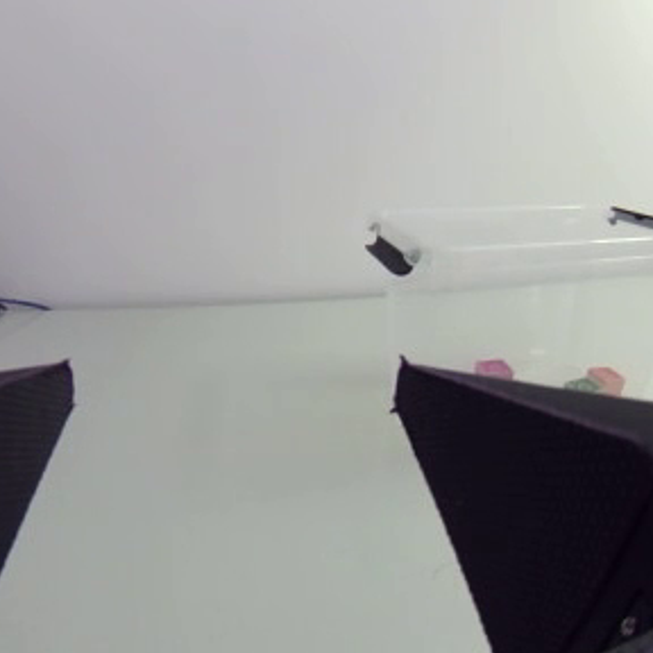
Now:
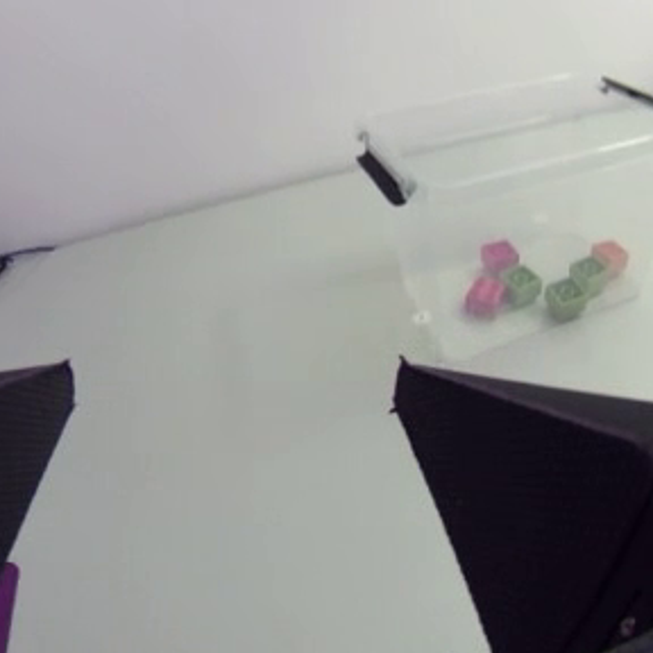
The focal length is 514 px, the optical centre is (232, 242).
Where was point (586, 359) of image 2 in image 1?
hidden
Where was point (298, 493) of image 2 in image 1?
[245, 555]
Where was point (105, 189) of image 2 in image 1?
[114, 262]
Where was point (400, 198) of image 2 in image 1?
[405, 268]
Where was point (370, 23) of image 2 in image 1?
[399, 156]
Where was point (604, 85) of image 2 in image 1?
[612, 214]
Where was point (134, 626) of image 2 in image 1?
[23, 648]
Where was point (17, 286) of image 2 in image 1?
[5, 332]
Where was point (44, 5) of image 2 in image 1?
[104, 71]
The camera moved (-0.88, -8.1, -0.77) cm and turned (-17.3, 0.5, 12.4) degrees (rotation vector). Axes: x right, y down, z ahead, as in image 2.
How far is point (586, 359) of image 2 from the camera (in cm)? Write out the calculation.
In image 1: hidden, so can't triangulate
Estimated depth ≈ 35.5 cm
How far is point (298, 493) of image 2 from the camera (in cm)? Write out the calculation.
In image 1: (245, 555)
Lens distortion: too large to triangulate
Estimated depth ≈ 33.9 cm
